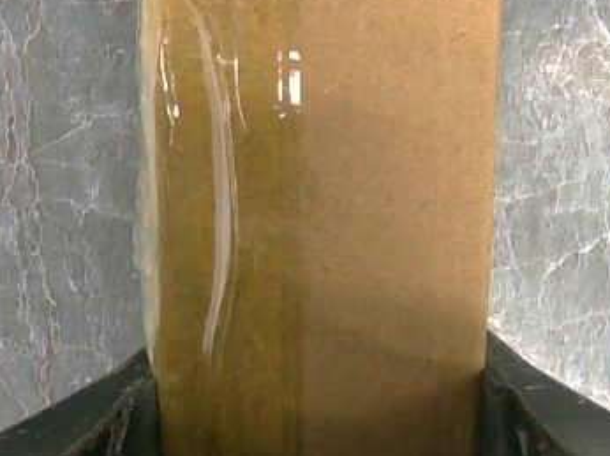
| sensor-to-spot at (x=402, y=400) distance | 10 cm |
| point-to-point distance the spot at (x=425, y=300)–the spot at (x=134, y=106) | 12 cm |
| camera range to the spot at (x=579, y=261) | 19 cm |
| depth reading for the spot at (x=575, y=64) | 19 cm |
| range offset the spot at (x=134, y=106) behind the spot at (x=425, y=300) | 10 cm |
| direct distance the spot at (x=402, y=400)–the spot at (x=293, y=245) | 3 cm |
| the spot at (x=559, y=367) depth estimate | 20 cm |
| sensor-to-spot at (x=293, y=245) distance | 10 cm |
